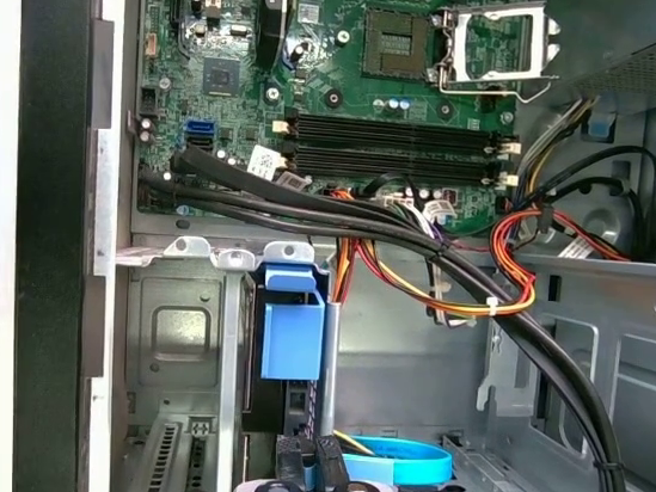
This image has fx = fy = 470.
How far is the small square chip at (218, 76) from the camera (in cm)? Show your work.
Physical size ≈ 2.2 cm
Edges: (203, 76), (239, 76)
Size in the image = 239 - 203 = 36 px
Depth = focal length * physical size / size in the image = 470 * 2.2 / 36 = 28.7 cm
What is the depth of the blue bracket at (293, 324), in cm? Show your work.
Physical size ≈ 4.0 cm
Edges: (291, 378), (296, 265)
Size in the image = sqrt((296 - 291)^2 + (378 - 265)^2) = 113 px
Depth = focal length * physical size / size in the image = 470 * 4.0 / 113 = 16.6 cm
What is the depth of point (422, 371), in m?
0.339
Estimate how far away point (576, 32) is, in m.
0.273
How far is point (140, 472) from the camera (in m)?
0.237
